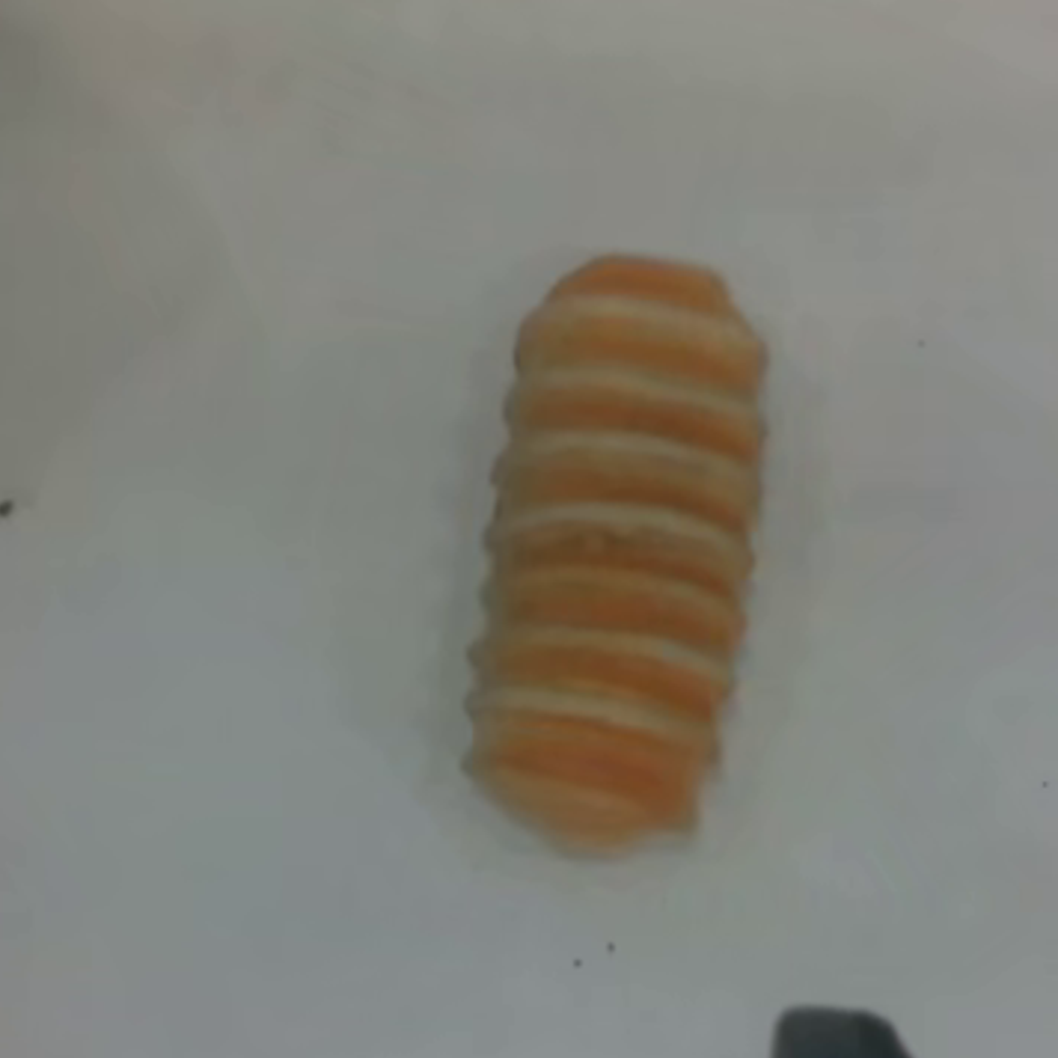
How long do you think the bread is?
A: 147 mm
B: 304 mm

A

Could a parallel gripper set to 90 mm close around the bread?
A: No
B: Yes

B

